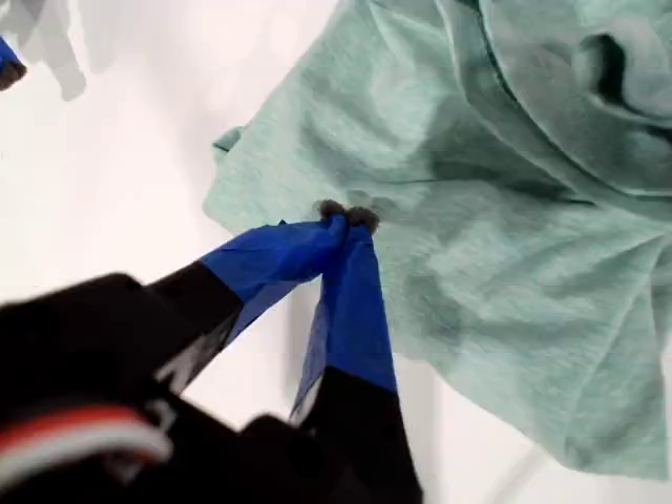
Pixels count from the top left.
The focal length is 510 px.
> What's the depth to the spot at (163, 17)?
286 mm.
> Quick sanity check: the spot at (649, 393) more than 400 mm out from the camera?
No.
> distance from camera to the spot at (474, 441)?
228 mm.
